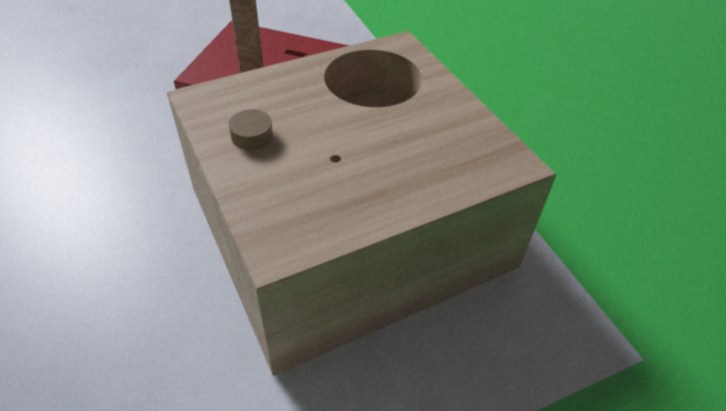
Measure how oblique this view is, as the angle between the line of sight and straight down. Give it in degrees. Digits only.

42

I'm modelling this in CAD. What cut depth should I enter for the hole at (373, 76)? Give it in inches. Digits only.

0.9

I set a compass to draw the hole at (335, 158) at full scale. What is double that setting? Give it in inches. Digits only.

0.2

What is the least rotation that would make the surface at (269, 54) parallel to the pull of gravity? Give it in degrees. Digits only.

90

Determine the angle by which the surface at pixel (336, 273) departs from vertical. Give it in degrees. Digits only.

0

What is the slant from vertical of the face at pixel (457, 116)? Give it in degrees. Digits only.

90

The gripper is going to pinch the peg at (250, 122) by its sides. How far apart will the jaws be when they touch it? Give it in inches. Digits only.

0.7

